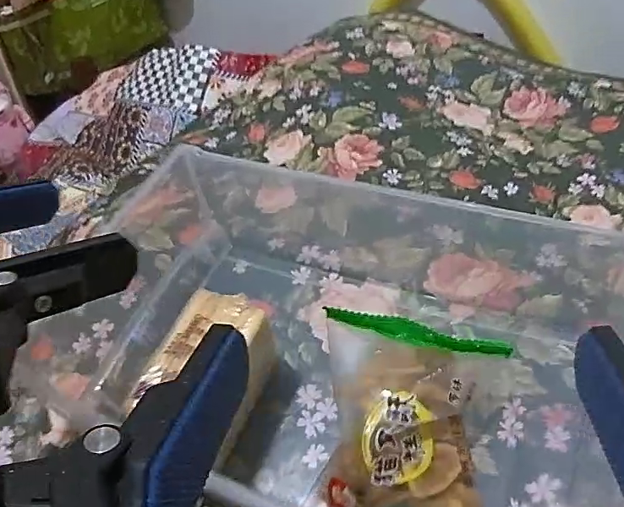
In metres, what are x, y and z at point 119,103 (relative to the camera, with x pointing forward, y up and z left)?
(0.992, 0.293, 0.404)

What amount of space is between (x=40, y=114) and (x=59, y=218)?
104.6 cm

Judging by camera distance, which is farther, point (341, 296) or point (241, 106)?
point (241, 106)

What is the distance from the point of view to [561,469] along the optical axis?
8.20 inches

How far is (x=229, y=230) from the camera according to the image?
1.073ft

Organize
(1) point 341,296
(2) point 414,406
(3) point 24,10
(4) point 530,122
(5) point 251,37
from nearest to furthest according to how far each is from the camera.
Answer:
(2) point 414,406 < (1) point 341,296 < (4) point 530,122 < (3) point 24,10 < (5) point 251,37

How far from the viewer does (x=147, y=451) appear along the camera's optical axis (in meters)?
0.08

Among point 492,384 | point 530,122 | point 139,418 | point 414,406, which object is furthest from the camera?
point 530,122

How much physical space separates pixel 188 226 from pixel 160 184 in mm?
36

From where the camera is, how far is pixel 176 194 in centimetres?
29.2

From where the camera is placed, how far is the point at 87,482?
75 millimetres

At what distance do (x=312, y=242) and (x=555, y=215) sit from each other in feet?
0.63

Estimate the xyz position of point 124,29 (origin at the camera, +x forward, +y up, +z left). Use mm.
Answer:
(1497, 688, 628)

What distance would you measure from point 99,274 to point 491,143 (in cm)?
37.1

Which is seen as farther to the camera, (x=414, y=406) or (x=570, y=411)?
(x=570, y=411)

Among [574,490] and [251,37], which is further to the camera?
[251,37]

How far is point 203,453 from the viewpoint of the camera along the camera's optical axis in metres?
0.10

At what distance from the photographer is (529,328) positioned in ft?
0.87

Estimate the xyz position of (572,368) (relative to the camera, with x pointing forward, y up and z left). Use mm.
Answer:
(243, -63, -132)

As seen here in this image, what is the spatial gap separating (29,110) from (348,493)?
176.9cm

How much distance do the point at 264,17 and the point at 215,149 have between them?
123.5 centimetres

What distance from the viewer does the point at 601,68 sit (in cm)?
117.9

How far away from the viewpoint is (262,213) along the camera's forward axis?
29.8 cm
